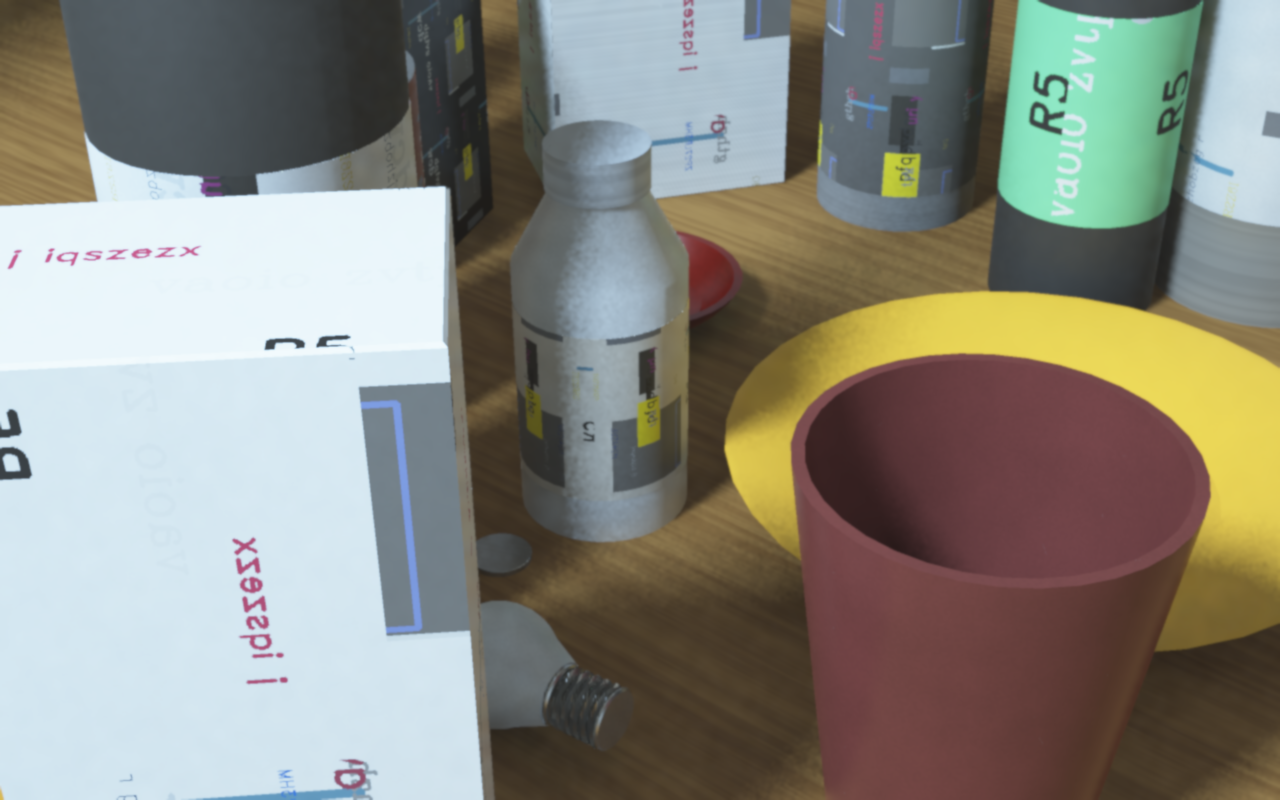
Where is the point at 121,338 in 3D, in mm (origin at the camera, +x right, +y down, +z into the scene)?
(-86, -10, 286)

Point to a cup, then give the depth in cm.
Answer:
(996,505), 41.3 cm

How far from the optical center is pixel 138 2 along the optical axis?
0.362 meters

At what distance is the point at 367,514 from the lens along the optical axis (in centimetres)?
30.1

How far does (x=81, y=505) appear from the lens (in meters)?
0.295

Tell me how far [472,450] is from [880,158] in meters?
0.216

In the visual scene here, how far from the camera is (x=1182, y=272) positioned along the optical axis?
628 mm

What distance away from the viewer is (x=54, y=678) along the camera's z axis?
12.36 inches

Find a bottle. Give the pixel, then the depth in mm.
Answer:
(601, 341), 478 mm

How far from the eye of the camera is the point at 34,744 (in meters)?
0.322

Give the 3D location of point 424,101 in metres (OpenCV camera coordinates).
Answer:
(-0.078, -0.108, 0.627)

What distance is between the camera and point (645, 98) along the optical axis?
686mm

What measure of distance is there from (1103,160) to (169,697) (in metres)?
0.385

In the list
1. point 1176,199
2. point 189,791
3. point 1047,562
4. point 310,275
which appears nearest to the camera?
point 310,275

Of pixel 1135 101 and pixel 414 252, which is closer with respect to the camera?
pixel 414 252

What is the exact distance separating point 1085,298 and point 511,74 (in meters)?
0.330

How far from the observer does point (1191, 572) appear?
0.492 metres

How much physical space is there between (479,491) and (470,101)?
19.2 cm

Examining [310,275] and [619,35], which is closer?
[310,275]
